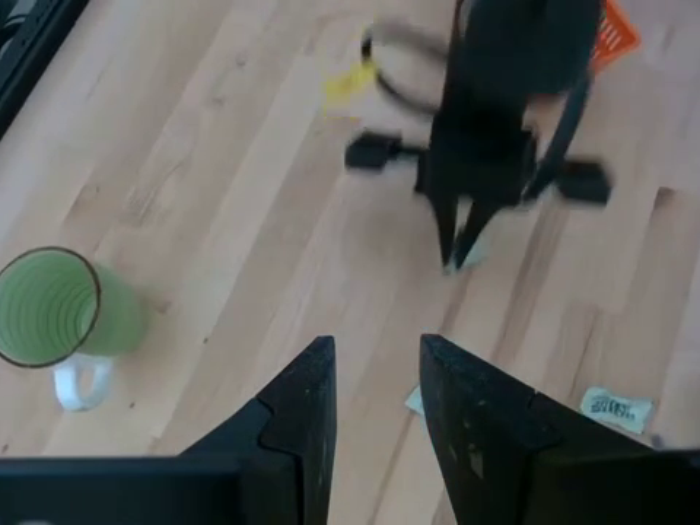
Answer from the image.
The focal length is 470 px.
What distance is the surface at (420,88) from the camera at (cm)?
48.6 cm
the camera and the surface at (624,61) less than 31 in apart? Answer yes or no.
yes
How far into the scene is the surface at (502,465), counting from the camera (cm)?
6.6 cm
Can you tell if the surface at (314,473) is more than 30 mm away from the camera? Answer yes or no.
yes
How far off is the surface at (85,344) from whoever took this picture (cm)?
31.9 cm
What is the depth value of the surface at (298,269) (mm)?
438 mm
